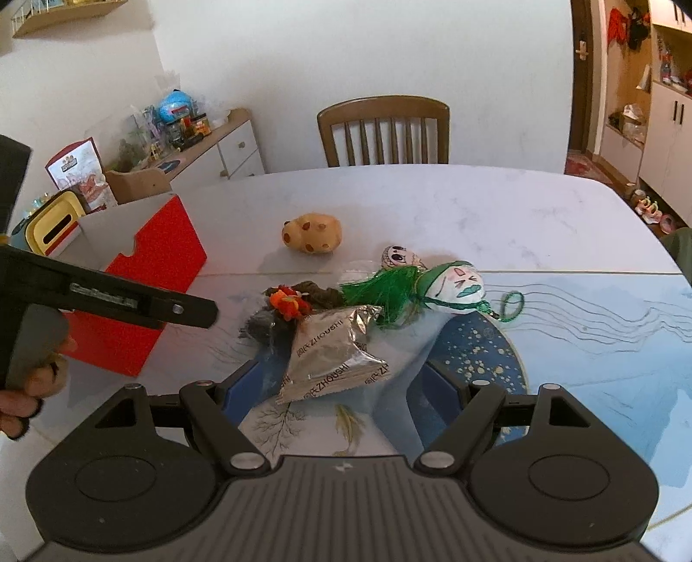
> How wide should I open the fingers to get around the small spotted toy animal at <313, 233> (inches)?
1.8 inches
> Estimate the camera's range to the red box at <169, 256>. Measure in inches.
13.9 inches
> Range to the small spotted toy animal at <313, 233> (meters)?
0.366 meters
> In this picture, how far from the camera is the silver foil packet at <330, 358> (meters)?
0.246 meters
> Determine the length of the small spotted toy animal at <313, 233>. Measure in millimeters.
73 millimeters
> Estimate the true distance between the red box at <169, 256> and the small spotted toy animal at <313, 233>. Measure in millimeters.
180 millimeters
